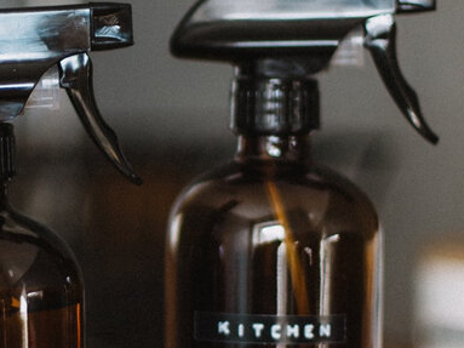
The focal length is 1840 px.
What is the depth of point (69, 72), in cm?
60.6
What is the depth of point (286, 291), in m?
0.641
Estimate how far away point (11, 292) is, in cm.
60.3
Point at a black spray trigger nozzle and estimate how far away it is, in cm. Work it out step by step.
Pixel: (393, 72)
Edge pixels: (371, 17), (431, 142)
Apparent span = sqrt((431 - 371)^2 + (142 - 17)^2) = 139 px
True span ≈ 4.9 cm
Depth = focal length * true span / apparent span = 1840 * 4.9 / 139 = 64.9 cm
